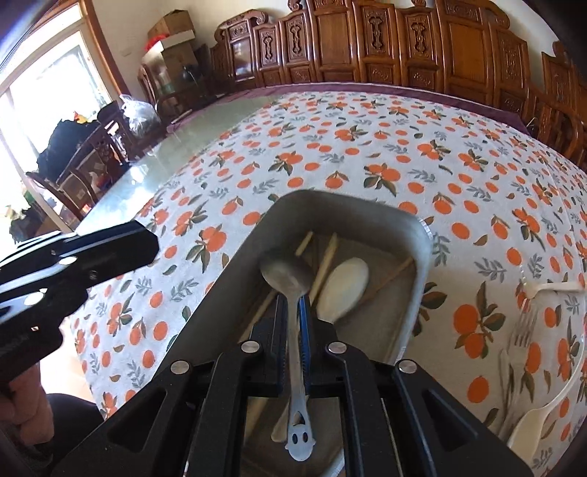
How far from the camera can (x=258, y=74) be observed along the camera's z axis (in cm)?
120.7

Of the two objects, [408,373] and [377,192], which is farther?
[377,192]

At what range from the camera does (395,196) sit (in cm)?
22.6

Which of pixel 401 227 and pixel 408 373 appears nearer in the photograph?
pixel 408 373

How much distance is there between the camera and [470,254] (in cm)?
16.3

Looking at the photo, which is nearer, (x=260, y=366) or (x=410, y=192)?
(x=260, y=366)

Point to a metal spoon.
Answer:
[286,273]

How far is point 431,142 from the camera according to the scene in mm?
276

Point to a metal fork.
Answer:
(521, 334)

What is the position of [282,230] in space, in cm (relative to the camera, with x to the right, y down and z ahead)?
(-0.8, -1.4, 19.3)

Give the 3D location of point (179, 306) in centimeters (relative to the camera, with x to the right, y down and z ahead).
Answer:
(-11.6, 6.0, 20.6)

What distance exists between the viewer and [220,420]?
4.5 cm

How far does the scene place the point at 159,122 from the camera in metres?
1.315

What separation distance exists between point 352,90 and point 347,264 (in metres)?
1.015

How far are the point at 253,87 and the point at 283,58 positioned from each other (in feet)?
1.100

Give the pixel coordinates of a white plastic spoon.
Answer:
[532, 429]

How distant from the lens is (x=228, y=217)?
26.9 cm

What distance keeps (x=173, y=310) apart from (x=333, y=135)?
34.4 cm

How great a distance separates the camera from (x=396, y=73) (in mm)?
783

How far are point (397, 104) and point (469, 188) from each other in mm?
313

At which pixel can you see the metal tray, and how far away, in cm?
(422,228), 13.3 cm

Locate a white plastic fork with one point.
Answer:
[550, 286]
